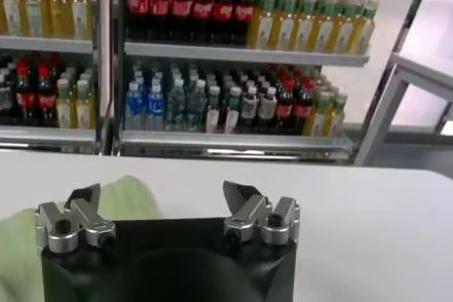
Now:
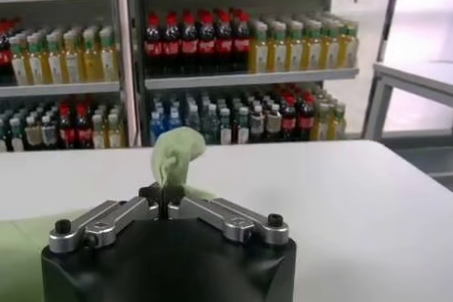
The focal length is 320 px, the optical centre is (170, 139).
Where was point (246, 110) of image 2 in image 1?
[239, 91]
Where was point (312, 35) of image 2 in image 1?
[324, 11]
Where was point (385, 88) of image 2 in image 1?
[400, 83]
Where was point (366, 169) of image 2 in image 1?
out of view
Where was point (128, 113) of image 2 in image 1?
[101, 80]
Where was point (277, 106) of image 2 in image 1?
[273, 90]
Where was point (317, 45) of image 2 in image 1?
[328, 23]
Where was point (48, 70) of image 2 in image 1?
[2, 17]
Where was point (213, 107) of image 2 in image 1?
[202, 83]
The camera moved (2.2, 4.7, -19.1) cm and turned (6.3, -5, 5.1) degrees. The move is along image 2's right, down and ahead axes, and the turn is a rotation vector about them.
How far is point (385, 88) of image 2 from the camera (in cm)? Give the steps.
In image 1: (400, 83)
Lens distortion: small
Without the rotation = (400, 83) rotated by (-6.3, 5, -5.1) degrees = (436, 94)
Disparity in x = 436 - 385 = 51 px
Pixels from centre = 436 - 170 = 266 px
Depth = (focal length × move right - pixels from centre × move ahead) / disparity = (320 × 2.2 - 266 × (-19.1)) / 51 = (704 - (-5080.6)) / 51 = 5784.6 / 51 = 113.4 cm
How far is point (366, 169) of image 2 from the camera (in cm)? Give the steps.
In image 1: out of view, so can't triangulate
Depth by eye ≈ 45.1 cm
